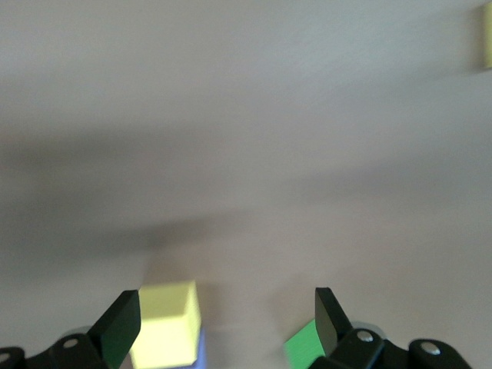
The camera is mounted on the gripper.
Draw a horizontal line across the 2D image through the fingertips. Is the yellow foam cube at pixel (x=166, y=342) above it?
No.
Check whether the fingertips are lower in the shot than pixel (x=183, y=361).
No.
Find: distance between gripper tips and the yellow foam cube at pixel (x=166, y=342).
Approximately 169 mm.
